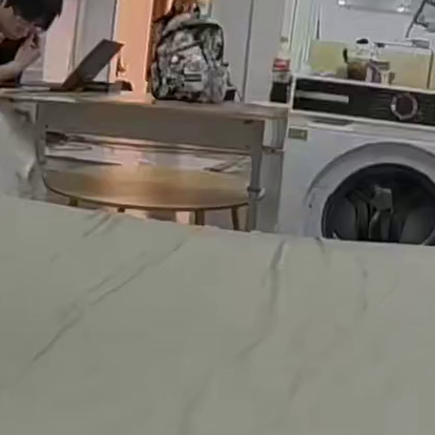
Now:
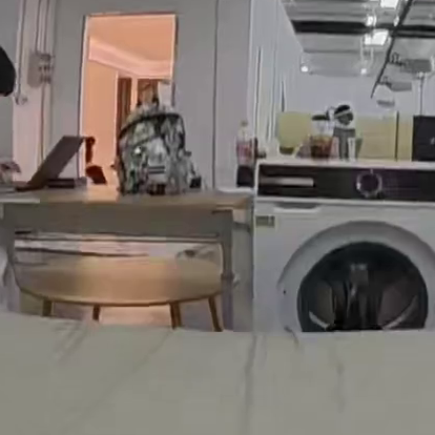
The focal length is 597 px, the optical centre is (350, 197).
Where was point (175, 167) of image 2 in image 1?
[212, 77]
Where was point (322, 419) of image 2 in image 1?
[345, 320]
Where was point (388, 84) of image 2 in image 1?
[424, 25]
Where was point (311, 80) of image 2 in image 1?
[347, 13]
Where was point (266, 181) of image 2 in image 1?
[301, 95]
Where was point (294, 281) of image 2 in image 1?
[321, 195]
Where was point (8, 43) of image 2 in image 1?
out of view
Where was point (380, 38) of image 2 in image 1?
out of view
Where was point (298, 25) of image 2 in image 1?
out of view
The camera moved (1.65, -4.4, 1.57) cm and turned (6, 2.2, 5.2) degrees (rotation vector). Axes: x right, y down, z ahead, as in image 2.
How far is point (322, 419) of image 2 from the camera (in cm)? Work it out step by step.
Match in image 1: (345, 320)
Lens distortion: too large to triangulate
Depth by eye ≈ 65.3 cm
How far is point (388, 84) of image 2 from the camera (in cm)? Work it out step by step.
Match in image 1: (424, 25)
Lens distortion: too large to triangulate
Depth by eye ≈ 807.3 cm
